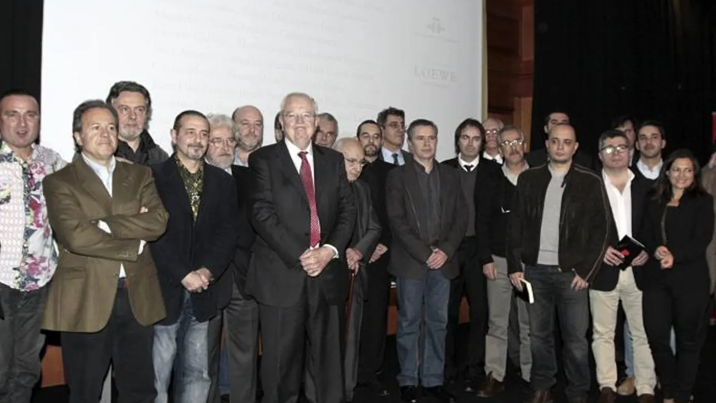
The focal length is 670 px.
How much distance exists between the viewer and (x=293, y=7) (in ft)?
16.6

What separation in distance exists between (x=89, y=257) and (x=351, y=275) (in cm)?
138

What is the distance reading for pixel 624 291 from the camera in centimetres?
397

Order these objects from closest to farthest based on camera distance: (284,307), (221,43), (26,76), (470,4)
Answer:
(284,307) < (26,76) < (221,43) < (470,4)

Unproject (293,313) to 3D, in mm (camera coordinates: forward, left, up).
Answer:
(3130, 304, -529)

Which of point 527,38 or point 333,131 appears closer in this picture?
point 333,131

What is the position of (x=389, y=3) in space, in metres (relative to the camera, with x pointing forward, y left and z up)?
(5.71, -0.26, 1.66)

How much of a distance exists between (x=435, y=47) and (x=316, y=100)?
57.2 inches

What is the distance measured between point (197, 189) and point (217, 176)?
4.3 inches

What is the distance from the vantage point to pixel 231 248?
3.04 meters

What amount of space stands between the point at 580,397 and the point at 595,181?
1208 millimetres

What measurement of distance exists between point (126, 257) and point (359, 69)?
331 centimetres

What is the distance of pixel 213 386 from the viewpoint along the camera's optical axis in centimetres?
348

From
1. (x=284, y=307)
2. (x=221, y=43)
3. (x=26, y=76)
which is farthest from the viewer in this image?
(x=221, y=43)

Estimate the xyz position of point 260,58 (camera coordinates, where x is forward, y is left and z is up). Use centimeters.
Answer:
(488, 71, 103)

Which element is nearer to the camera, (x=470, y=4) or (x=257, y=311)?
(x=257, y=311)

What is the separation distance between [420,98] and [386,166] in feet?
5.88

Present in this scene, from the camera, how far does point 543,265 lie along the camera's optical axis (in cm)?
379

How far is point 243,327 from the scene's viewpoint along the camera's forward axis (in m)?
3.43

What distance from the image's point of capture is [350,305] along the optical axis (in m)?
3.55

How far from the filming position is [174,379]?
3016 mm

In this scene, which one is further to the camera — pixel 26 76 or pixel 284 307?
pixel 26 76

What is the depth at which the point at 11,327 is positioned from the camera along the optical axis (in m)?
2.77
